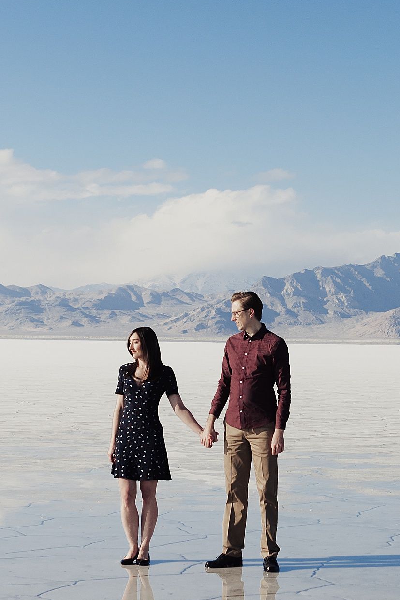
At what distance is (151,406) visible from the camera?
631cm

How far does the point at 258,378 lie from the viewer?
634 centimetres

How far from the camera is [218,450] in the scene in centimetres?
1221

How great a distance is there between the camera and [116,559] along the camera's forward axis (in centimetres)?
627

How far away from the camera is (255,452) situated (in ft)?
20.8

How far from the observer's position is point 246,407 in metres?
6.32

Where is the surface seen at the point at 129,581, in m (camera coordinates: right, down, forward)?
(-0.36, 1.47, 5.74)

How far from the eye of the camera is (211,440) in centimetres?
623

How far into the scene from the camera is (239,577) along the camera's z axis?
591 centimetres

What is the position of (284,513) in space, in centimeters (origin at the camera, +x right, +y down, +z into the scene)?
(61, 155, 798)

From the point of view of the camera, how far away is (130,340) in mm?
6440

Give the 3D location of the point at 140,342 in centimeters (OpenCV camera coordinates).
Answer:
(-34, 25, 640)
